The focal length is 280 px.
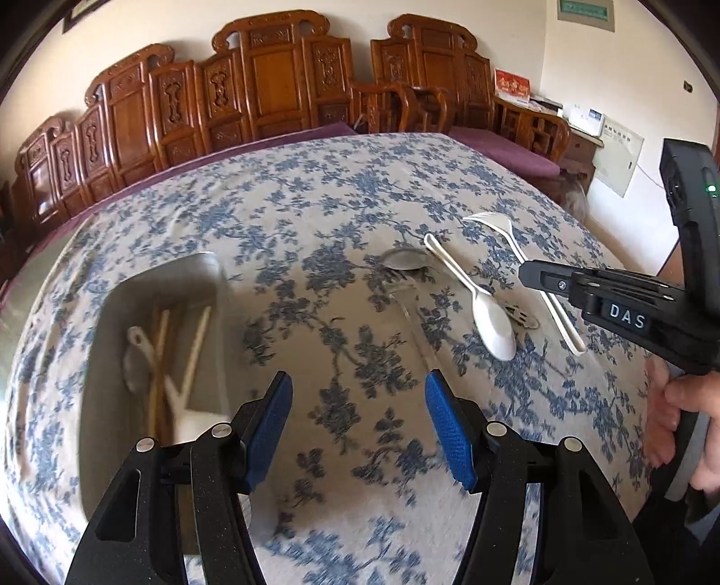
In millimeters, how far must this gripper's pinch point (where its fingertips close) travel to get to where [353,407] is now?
52

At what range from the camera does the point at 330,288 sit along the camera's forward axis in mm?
242

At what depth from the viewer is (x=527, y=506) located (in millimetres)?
118

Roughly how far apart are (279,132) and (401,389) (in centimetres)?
121.6

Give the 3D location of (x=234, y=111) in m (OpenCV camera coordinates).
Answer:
(-0.538, -0.835, 0.881)

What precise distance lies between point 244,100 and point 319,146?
0.764 m

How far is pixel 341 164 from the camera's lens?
1.438 feet

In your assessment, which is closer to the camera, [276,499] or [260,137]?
[276,499]

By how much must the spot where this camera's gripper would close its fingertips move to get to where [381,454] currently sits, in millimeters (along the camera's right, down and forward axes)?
(13, 55, 21)

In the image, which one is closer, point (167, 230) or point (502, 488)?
point (502, 488)

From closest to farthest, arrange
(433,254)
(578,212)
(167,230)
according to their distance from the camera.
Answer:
1. (433,254)
2. (167,230)
3. (578,212)

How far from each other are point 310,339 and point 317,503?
119mm

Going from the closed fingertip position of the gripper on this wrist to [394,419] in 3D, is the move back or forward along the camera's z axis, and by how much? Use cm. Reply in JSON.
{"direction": "forward", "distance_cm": 3.6}

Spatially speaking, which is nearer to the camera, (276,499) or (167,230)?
(276,499)

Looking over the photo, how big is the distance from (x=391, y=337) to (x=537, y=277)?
0.383ft

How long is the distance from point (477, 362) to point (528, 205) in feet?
1.069

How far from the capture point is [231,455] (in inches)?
2.65

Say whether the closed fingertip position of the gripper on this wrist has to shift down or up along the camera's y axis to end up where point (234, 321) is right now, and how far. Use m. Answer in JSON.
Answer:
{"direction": "up", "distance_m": 0.024}

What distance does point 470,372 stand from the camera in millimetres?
187

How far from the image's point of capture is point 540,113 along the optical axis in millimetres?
845

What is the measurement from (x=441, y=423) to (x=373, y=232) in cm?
23.8

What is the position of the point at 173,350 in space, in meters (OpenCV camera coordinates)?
(-0.157, 0.037, 0.194)

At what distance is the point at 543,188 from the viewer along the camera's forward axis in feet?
2.894

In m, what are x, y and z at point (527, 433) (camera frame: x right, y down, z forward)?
(0.117, 0.089, 0.152)

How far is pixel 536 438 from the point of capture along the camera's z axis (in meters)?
0.149

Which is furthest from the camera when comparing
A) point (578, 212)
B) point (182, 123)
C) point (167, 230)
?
point (578, 212)

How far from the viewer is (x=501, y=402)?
0.170m
